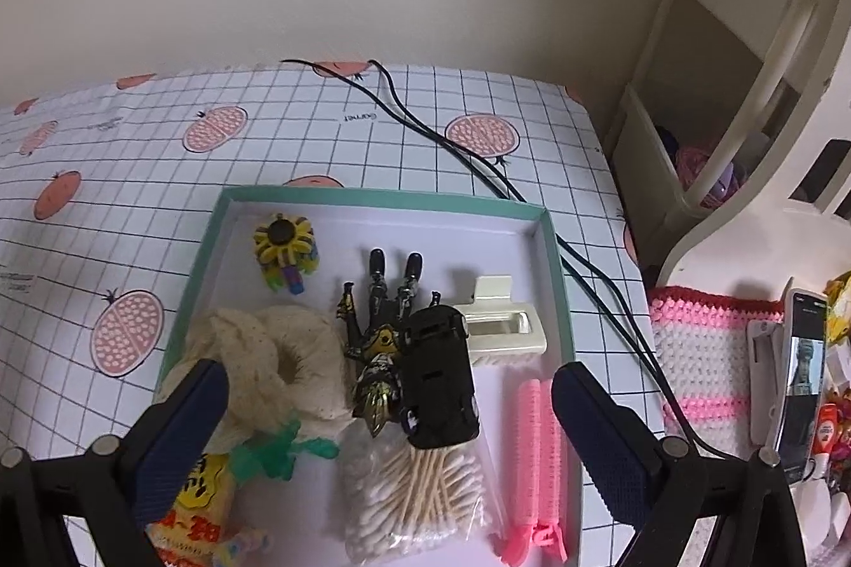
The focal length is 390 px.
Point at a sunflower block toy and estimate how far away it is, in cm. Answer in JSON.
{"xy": [285, 249], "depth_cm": 22.1}
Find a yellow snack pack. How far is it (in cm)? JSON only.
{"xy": [196, 513], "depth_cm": 14.1}
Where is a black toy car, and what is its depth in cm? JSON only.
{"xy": [438, 382], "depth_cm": 17.2}
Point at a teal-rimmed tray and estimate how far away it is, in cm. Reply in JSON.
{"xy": [547, 246], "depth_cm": 24.9}
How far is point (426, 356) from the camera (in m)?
0.185
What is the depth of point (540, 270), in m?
0.255
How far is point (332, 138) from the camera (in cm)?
33.7
